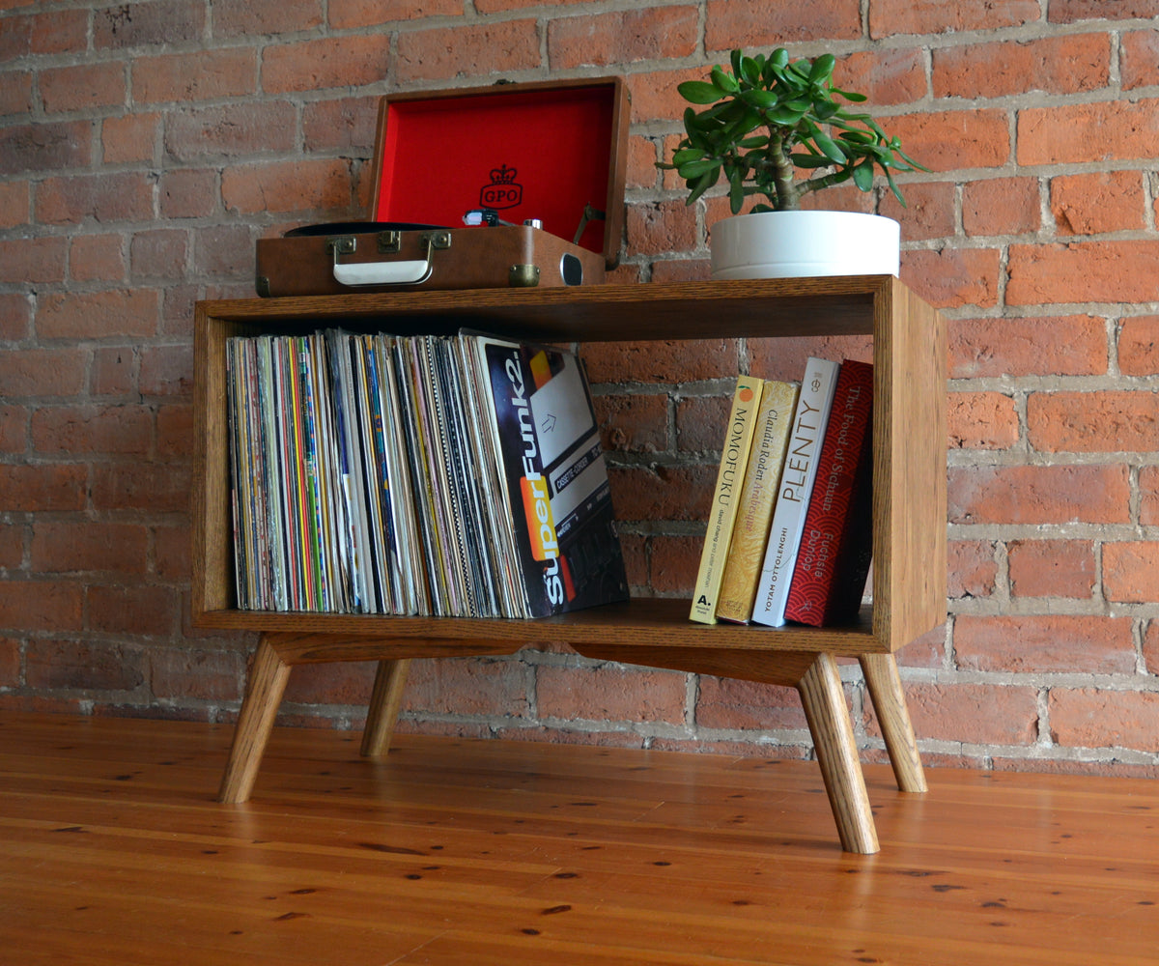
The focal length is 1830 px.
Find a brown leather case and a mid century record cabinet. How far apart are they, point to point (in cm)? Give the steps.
Brown leather case: pixel (489, 175), depth ≈ 224.7 cm
Mid century record cabinet: pixel (633, 618), depth ≈ 189.6 cm
Difference across the image ≈ 54.4 cm
Depth difference = 224.7 - 189.6 = 35.1 cm
Straight-line distance = √(difference across the image² + depth difference²) = √(54.4² + 35.1²) = 64.7 cm
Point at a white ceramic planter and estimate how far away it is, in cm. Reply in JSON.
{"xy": [805, 243], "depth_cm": 184.0}
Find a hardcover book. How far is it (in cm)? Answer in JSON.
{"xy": [794, 490], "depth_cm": 181.9}
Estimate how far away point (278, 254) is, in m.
1.968
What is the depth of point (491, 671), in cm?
233.2
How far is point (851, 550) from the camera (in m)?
1.838
